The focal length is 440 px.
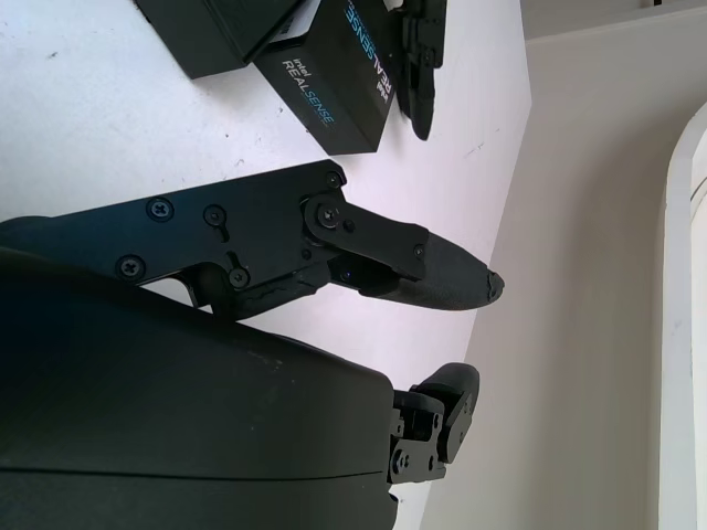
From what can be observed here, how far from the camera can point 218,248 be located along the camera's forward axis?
3.03 inches

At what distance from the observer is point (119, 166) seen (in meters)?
0.184

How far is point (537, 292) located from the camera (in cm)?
84.0

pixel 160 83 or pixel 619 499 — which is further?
pixel 619 499

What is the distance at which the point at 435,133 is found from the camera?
469mm

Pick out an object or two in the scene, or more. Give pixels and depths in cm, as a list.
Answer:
- pale wall [576,221]: 88.1 cm

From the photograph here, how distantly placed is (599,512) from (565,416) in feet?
0.467

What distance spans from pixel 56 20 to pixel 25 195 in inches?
2.61

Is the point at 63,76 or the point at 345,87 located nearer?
the point at 63,76

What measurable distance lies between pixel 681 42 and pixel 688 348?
30.38 inches

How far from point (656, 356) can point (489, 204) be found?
1.078 feet

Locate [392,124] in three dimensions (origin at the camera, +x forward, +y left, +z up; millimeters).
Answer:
(383, -26, 125)

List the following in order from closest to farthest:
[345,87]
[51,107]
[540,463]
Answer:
[51,107]
[345,87]
[540,463]

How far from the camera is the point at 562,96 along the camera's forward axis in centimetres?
102.2

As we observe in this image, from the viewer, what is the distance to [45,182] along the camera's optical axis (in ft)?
0.530

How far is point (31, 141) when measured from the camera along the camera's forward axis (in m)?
0.157

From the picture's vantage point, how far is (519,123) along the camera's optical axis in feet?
2.619

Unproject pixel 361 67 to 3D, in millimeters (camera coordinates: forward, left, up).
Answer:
(278, 1, 127)
